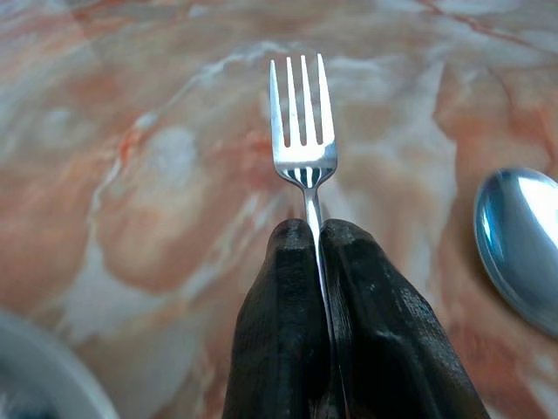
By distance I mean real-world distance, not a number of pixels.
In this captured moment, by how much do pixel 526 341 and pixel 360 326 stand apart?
3.27 inches

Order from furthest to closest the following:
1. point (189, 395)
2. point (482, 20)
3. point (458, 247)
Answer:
point (482, 20) → point (458, 247) → point (189, 395)

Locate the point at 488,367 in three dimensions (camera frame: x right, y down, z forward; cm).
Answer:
(6.4, 5.0, 10.6)

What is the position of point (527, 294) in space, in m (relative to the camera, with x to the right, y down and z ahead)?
(0.078, 0.028, 0.108)

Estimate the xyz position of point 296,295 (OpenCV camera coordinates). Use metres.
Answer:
(0.003, 0.017, 0.064)

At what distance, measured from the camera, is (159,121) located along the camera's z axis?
0.207 m

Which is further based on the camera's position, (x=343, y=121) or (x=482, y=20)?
(x=482, y=20)

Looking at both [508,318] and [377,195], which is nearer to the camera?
[508,318]

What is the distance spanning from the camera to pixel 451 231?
5.37 inches

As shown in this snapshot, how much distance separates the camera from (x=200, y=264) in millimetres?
141

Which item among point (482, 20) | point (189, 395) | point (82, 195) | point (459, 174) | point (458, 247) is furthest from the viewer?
point (482, 20)

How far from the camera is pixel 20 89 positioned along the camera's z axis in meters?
0.254

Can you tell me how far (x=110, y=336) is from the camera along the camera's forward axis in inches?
4.99

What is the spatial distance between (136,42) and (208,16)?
64 millimetres

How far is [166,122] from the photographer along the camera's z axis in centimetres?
20.5

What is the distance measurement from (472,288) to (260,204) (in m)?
0.089

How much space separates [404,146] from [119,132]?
6.27 inches

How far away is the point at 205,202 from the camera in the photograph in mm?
162

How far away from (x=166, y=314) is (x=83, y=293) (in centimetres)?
3.8

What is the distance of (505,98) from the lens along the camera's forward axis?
0.603 ft

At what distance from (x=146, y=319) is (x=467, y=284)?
11.7cm

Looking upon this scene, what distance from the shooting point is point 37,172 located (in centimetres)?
19.2

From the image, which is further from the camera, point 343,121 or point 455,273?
point 343,121
